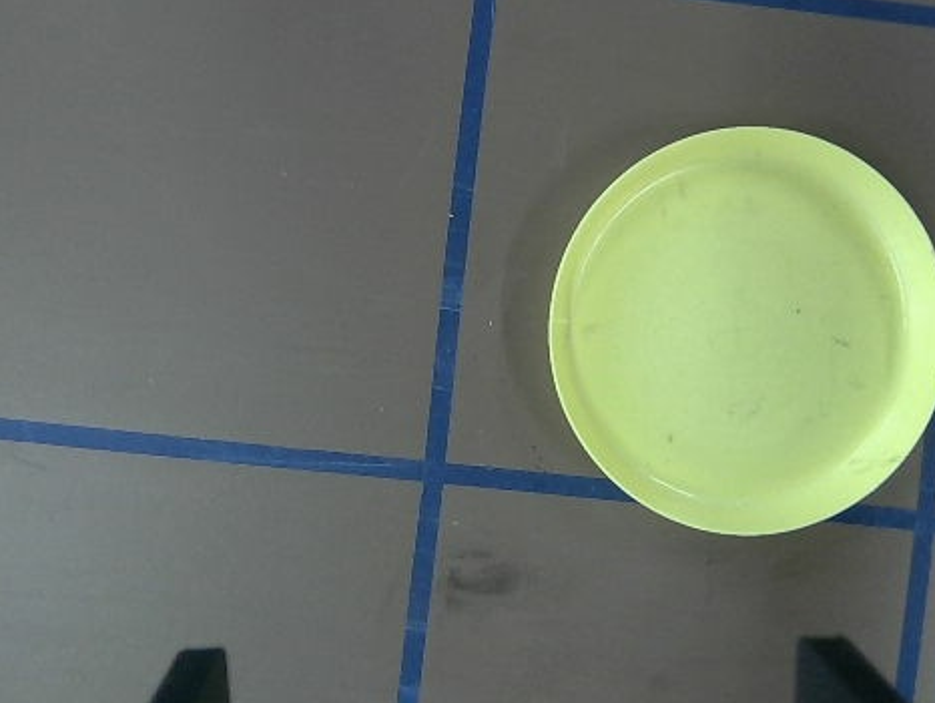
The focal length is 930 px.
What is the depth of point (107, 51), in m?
0.42
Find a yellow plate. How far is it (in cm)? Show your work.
Position in the image: (749, 322)
Endpoints: (749, 127), (749, 533)
Size in the image = 533 - 127 = 406 px
Actual size ~ 18.5 cm
Distance = focal length * actual size / size in the image = 930 * 18.5 / 406 = 42.4 cm
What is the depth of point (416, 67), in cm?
42.7
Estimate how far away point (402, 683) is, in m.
0.43
